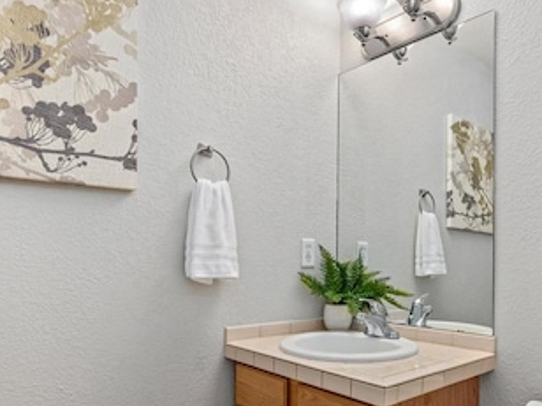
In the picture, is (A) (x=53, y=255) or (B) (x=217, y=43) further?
(B) (x=217, y=43)

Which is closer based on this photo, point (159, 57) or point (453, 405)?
point (453, 405)

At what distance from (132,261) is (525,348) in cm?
123

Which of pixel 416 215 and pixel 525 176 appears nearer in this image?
pixel 525 176

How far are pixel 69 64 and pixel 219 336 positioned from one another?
3.05 ft

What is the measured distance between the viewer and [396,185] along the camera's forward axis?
1.81m

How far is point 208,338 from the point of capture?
1.56 m

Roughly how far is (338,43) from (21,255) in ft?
4.94

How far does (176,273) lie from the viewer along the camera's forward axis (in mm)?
1531

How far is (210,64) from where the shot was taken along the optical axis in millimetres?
1693

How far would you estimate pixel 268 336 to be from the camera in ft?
5.58

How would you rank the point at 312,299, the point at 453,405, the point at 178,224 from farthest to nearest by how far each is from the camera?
1. the point at 312,299
2. the point at 178,224
3. the point at 453,405

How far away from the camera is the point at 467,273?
152cm

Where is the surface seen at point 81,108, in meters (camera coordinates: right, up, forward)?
(-0.51, 0.25, 1.39)

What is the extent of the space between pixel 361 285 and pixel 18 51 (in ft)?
4.23

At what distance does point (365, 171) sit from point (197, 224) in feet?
2.52

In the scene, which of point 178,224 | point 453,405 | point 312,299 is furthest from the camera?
point 312,299

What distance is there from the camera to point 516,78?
57.8 inches

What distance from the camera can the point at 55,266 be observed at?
52.0 inches

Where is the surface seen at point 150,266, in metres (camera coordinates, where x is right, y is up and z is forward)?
(-0.37, -0.21, 1.48)

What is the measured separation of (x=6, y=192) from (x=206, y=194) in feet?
1.79

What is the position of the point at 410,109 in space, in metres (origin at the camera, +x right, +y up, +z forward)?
(0.54, 0.34, 1.80)

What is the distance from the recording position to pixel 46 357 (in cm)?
128
